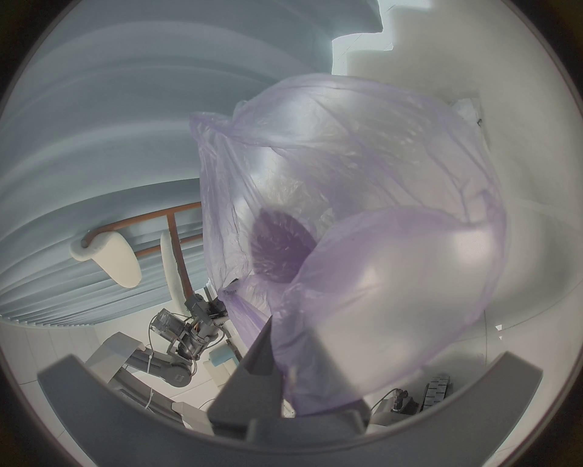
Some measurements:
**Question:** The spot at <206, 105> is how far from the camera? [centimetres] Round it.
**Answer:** Close to 25 cm.

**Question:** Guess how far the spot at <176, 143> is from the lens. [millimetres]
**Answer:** The camera is 346 mm from the spot at <176, 143>.

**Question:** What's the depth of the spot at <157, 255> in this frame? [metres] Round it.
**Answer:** It's roughly 0.72 m from the lens.

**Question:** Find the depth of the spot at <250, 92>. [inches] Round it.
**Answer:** It's roughly 12 in from the lens.

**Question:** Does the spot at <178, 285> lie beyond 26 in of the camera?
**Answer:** no

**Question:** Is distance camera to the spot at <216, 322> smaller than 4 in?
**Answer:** no

